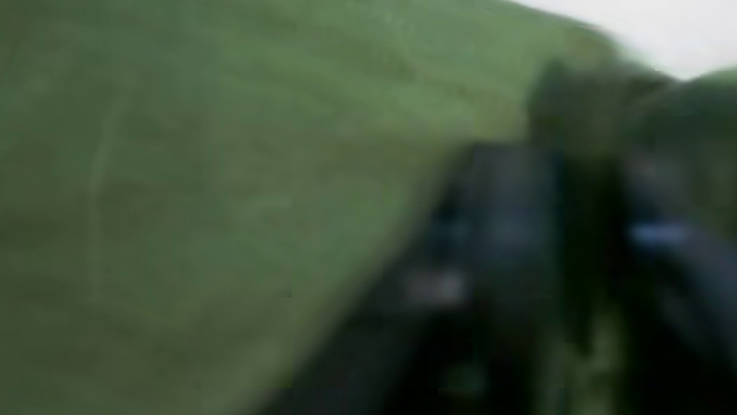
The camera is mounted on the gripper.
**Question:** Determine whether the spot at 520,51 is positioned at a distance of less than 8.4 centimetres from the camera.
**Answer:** No.

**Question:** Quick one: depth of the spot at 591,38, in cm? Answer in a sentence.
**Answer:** The estimated depth of the spot at 591,38 from the camera is 12.2 centimetres.

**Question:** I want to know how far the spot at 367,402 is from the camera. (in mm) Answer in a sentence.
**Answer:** In camera coordinates, the spot at 367,402 has a depth of 71 millimetres.

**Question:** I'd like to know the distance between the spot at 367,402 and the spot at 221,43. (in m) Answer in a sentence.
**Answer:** The segment joining the spot at 367,402 and the spot at 221,43 has a length of 0.084 metres.

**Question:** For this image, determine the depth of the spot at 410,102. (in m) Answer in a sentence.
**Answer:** The depth of the spot at 410,102 is 0.130 metres.

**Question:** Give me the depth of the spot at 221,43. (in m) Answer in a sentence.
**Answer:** The spot at 221,43 appears at a camera distance of 0.139 metres.

